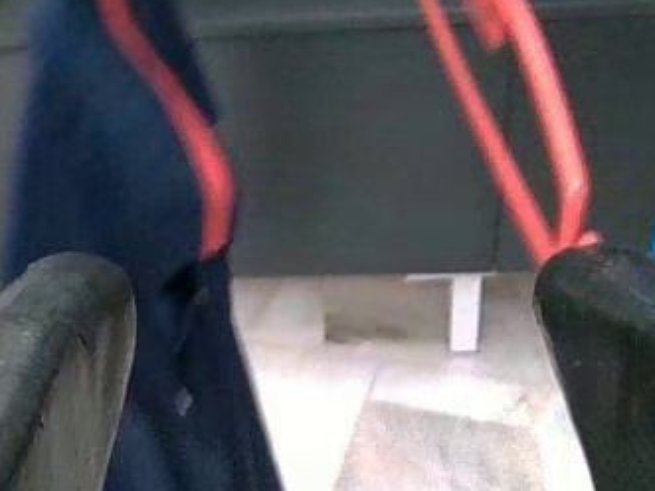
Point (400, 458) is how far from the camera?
1087 mm.
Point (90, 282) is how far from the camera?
87 mm.
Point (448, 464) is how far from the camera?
1081 mm.
